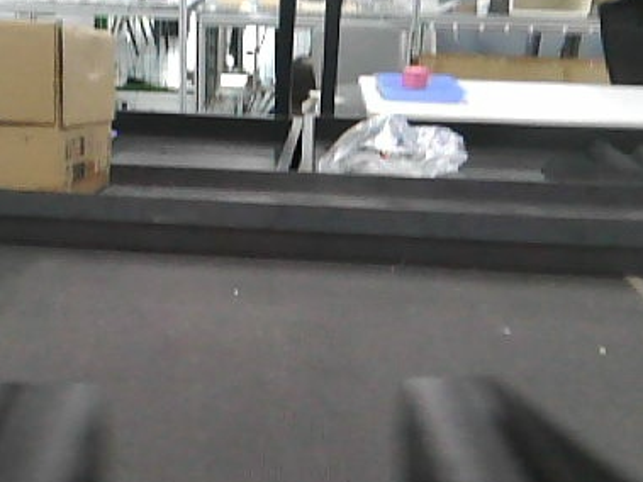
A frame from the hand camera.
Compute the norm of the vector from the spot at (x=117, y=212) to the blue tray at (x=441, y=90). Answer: 154.6 cm
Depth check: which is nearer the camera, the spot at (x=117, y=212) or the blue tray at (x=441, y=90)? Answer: the spot at (x=117, y=212)
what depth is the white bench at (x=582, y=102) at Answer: 241.5 cm
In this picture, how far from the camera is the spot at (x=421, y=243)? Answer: 108.6 cm
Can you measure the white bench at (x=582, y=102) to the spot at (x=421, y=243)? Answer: 150.6 cm
